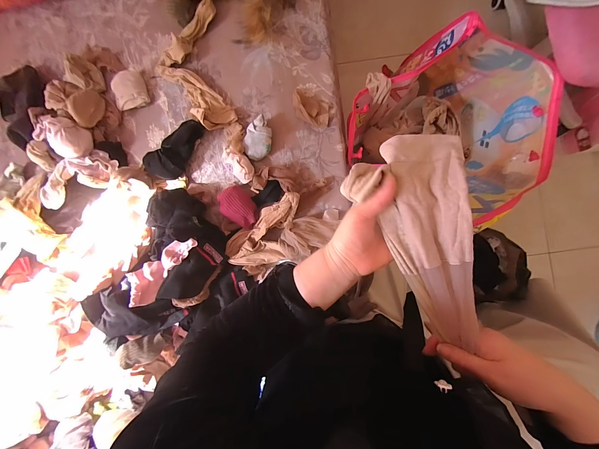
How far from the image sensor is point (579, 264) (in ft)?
3.288

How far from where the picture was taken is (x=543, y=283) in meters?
0.688

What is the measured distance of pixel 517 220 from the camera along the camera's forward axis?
37.89 inches

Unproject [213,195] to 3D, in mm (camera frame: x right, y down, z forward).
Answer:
(-184, -62, 541)

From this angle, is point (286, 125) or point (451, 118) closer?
point (286, 125)

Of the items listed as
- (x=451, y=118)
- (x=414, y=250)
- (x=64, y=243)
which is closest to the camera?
(x=414, y=250)

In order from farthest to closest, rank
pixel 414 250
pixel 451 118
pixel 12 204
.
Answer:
pixel 451 118 → pixel 12 204 → pixel 414 250

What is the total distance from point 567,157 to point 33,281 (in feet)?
5.618

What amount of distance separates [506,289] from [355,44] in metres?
1.137

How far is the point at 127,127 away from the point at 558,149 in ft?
4.893

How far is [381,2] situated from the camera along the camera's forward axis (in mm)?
1064

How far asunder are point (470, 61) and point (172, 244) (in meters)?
0.833

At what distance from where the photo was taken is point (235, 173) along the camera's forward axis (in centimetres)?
52.0

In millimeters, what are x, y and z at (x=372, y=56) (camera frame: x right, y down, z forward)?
(341, -785, 1175)

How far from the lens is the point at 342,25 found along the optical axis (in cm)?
108.1

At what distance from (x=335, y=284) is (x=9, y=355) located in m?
0.853

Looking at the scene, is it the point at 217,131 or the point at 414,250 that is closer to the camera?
the point at 414,250

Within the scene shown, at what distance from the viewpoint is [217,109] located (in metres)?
0.525

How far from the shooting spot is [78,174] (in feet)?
1.642

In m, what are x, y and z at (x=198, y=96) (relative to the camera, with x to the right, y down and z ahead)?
(-0.213, -0.269, 0.530)

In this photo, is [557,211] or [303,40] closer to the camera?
[303,40]

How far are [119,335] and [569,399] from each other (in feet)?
1.974

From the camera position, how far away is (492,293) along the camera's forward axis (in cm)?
77.5
